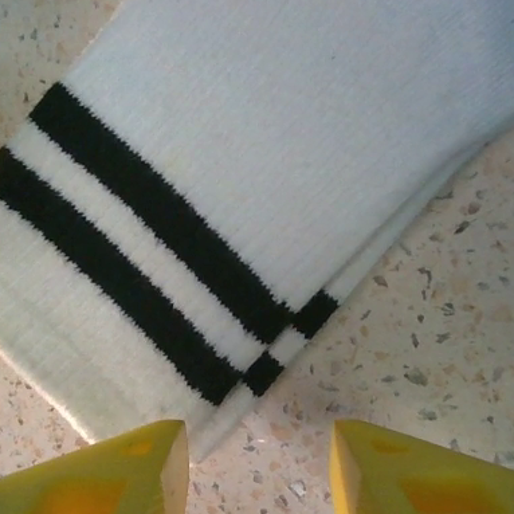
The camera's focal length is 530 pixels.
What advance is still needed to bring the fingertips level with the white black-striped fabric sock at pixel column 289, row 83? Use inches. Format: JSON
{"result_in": 1.5}

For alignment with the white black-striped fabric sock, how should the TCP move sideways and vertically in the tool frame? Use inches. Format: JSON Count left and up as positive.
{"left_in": -0.2, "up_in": 2.2}

